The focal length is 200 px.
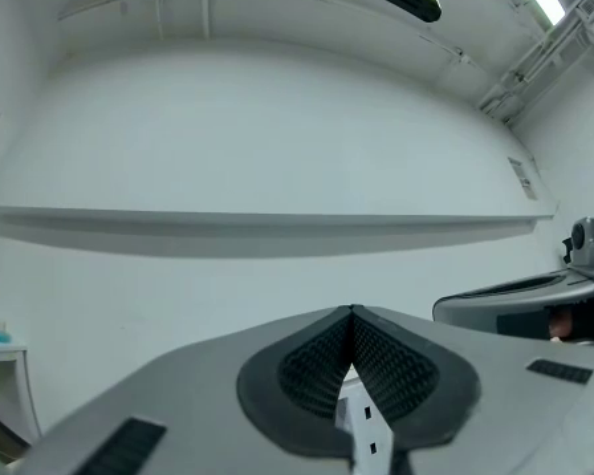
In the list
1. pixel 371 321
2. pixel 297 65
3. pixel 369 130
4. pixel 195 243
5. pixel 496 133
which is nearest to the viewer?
pixel 371 321

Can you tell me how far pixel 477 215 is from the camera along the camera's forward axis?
2.915 feet

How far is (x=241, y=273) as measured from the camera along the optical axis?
822mm

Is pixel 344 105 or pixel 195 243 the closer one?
pixel 195 243

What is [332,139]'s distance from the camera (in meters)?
0.90

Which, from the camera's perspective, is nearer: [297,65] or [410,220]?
[410,220]

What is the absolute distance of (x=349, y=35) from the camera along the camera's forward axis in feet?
3.48

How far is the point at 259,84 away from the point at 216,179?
0.67 meters

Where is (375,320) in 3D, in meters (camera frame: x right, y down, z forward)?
(0.037, 0.043, 0.092)

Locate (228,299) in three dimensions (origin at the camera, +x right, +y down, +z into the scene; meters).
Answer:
(-0.270, 0.241, 0.790)

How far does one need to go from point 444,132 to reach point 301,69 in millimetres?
1135

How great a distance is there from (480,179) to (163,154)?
6.136 ft

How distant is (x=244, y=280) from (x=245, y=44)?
1582 mm

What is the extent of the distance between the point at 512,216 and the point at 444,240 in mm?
766

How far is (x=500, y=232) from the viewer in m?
1.04

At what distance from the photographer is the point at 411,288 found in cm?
86.4

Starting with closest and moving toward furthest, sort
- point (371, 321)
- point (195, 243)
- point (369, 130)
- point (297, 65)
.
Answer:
point (371, 321) → point (195, 243) → point (369, 130) → point (297, 65)

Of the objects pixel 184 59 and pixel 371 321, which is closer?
pixel 371 321

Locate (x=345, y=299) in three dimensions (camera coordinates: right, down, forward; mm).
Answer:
(199, 268, 829)

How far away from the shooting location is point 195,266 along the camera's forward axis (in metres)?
0.81

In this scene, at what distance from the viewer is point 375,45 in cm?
110.1

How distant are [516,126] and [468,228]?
7.094ft

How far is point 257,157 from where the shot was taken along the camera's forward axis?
2.705 ft
